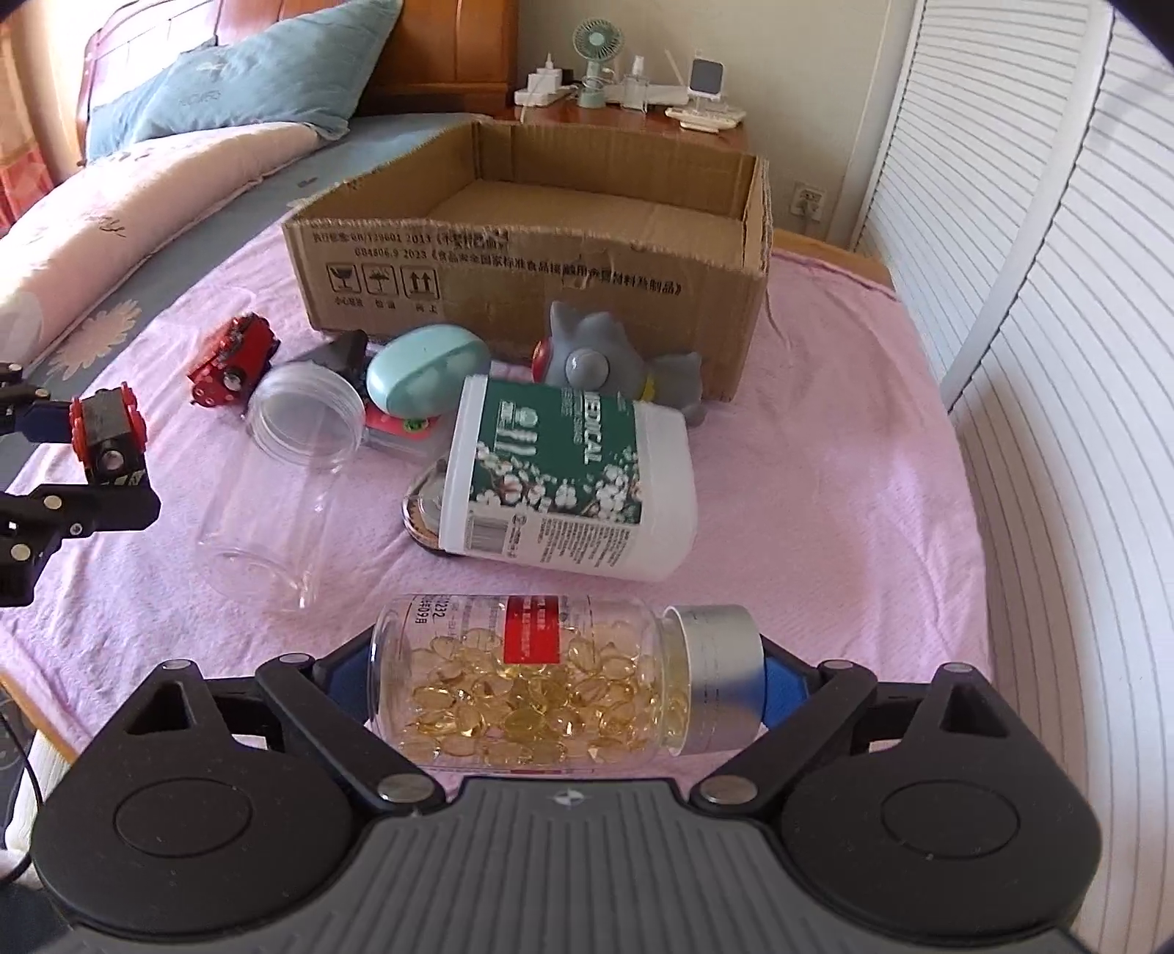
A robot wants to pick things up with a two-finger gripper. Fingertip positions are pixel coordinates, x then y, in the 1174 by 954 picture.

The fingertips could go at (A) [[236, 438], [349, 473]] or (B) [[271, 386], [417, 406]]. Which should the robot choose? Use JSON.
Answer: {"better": "A", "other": "slips"}

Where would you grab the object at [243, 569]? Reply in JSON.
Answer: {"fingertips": [[221, 474], [361, 536]]}

